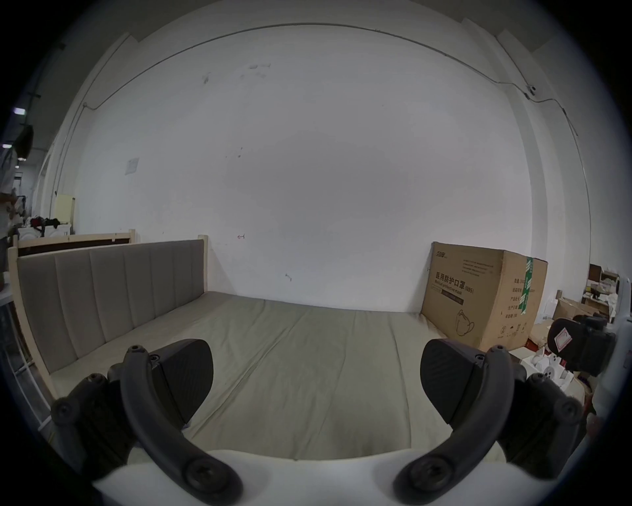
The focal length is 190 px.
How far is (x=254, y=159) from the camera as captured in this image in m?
1.08

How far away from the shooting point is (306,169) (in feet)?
3.56

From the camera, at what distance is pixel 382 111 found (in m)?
1.02

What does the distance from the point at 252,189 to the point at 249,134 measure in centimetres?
41.6

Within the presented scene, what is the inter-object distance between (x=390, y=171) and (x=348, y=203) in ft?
1.19

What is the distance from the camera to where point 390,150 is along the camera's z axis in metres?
1.05

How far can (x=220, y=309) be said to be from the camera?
0.91 m

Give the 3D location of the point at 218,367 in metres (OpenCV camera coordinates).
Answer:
(-0.311, 0.360, 0.472)

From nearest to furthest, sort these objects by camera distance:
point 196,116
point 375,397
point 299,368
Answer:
point 375,397 < point 299,368 < point 196,116

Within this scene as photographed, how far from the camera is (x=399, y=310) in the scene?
1159mm

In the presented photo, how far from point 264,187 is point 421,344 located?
1232 millimetres

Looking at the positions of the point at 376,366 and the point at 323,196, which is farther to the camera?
the point at 323,196

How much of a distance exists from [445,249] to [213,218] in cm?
149.8

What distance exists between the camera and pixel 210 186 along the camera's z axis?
1109 millimetres

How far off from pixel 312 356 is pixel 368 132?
51.36 inches

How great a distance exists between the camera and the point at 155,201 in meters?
1.13

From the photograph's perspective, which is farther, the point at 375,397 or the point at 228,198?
the point at 228,198

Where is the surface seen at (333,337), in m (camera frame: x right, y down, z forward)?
(0.075, 0.372, 0.776)

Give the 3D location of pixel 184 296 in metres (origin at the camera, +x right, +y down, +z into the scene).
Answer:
(-0.762, 0.248, 0.896)

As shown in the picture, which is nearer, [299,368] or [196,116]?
[299,368]

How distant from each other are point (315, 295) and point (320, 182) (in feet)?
2.30

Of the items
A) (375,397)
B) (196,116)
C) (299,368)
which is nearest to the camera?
(375,397)

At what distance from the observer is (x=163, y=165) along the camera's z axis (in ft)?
3.59
